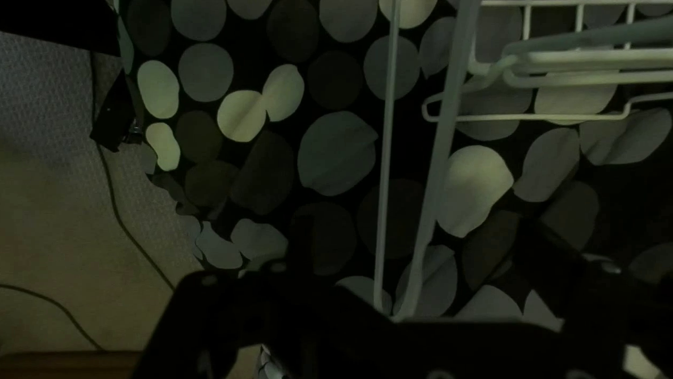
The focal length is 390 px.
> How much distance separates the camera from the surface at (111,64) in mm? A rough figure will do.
approx. 1132 mm
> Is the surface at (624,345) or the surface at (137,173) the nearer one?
the surface at (624,345)
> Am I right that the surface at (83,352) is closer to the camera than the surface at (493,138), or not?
no
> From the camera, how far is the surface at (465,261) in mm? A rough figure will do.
approx. 392 mm
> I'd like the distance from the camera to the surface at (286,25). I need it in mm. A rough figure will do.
approx. 355 mm
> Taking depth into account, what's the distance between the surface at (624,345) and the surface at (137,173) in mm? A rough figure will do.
approx. 1308 mm
